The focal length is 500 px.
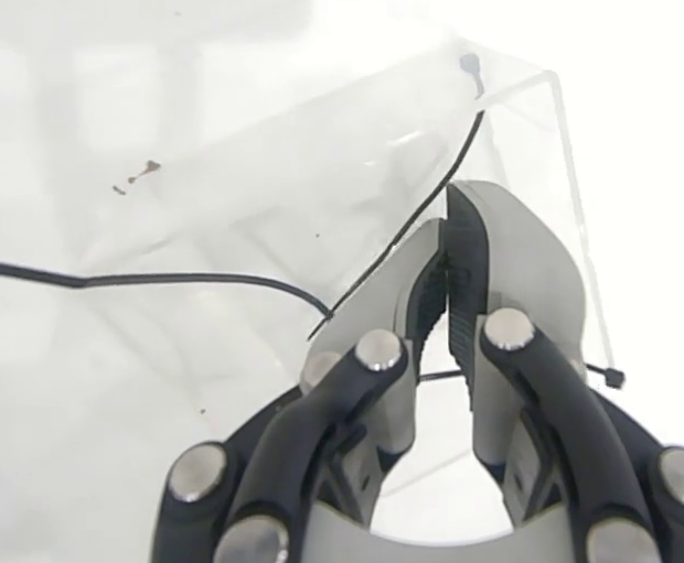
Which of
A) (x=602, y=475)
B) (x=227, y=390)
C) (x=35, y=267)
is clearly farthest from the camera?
(x=227, y=390)

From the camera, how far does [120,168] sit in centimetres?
12.7

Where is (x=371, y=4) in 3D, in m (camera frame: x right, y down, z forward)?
(0.007, -0.066, 0.109)

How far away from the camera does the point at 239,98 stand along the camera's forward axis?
0.392 feet

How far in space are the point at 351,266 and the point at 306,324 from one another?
2.4 centimetres

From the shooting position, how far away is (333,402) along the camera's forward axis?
0.08 metres

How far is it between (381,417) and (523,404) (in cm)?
2.3

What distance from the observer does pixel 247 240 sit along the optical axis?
0.14 m

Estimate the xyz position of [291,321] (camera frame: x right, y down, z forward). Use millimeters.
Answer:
(-13, 10, 158)

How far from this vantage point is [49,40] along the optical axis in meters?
0.11

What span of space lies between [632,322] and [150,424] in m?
0.17

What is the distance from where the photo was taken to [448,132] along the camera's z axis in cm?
12.9

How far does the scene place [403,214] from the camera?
142 millimetres

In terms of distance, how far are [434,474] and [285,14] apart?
180mm

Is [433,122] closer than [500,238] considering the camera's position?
No

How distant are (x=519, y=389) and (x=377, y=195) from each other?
77mm

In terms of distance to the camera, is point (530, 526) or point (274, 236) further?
point (274, 236)

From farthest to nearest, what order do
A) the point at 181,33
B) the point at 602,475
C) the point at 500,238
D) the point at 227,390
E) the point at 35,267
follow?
the point at 227,390 → the point at 35,267 → the point at 181,33 → the point at 500,238 → the point at 602,475

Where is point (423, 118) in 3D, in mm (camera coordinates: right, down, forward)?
(22, -44, 126)

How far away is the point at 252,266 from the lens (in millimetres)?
146

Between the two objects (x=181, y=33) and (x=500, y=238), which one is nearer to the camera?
(x=500, y=238)

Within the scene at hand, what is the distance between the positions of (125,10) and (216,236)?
56 millimetres

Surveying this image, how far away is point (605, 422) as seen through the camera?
7.0cm
